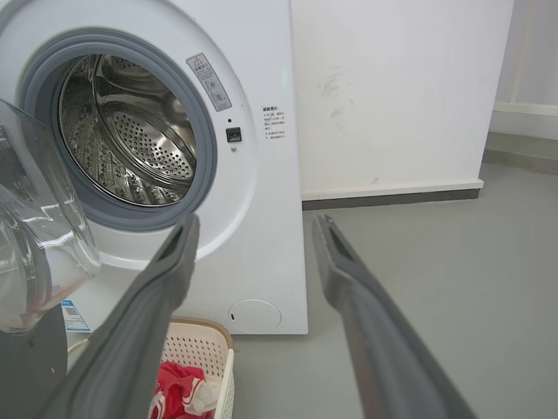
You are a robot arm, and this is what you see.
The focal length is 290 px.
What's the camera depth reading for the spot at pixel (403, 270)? about 845 mm
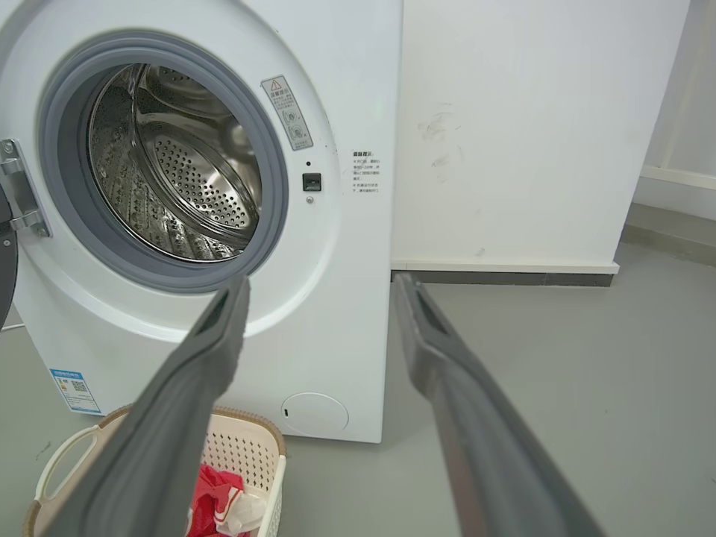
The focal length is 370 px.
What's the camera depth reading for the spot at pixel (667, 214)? about 1508 mm
